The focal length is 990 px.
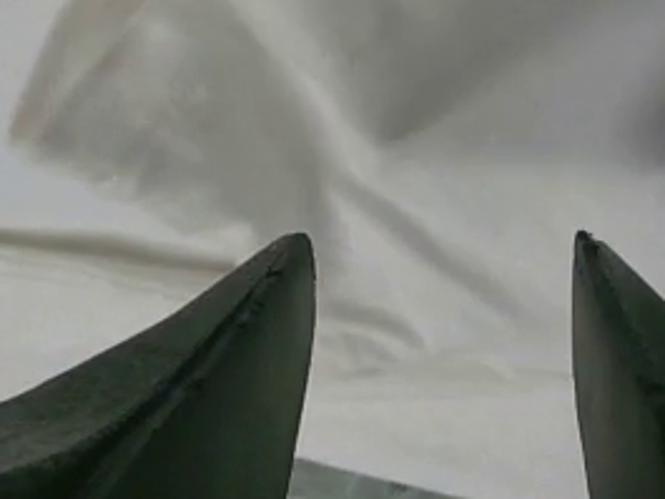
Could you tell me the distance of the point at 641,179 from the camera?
15.5 cm

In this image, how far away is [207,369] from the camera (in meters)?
0.098

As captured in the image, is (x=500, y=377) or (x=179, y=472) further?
(x=500, y=377)

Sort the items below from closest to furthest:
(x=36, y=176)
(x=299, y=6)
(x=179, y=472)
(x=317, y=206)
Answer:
(x=179, y=472) → (x=299, y=6) → (x=317, y=206) → (x=36, y=176)

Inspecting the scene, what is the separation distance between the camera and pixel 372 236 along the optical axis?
19.6cm

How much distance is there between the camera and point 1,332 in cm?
32.6

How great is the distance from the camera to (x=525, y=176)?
16.5 cm

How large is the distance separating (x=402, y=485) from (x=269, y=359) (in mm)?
210

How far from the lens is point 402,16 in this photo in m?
0.144

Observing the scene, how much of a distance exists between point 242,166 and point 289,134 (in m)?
0.020

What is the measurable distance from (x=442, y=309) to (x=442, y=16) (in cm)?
8.6

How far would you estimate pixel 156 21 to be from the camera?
166 mm

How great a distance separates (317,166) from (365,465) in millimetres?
157

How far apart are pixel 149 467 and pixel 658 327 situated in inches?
2.09

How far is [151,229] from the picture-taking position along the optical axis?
23.3cm

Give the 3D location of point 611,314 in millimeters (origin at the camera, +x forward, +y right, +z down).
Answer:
(108, 31, 7)

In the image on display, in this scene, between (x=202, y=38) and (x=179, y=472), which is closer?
(x=179, y=472)

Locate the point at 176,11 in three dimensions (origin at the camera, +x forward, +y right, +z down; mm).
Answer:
(162, -25, -39)

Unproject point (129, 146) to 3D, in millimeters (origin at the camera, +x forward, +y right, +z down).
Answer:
(205, -40, -21)

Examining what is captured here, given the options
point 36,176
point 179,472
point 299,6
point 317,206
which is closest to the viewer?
point 179,472

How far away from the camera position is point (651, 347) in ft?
0.316

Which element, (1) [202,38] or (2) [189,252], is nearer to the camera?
(1) [202,38]
